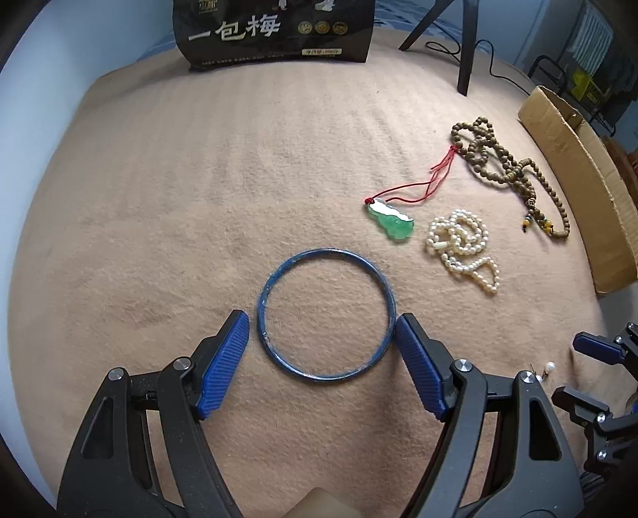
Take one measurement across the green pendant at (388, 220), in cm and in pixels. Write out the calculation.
True span ≈ 3.0 cm
Edge pixels: (367, 207), (410, 234)
Span in the image = √((410 − 367)² + (234 − 207)²) = 51 px
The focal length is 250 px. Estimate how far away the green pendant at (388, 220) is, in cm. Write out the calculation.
Depth = focal length × true span ÷ span in the image = 250 × 3.0 ÷ 51 = 14.7 cm
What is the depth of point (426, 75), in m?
0.230
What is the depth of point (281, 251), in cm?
13.3
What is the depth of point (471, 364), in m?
0.069
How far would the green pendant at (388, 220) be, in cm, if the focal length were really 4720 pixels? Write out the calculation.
Depth = focal length × true span ÷ span in the image = 4720 × 3.0 ÷ 51 = 277.6 cm
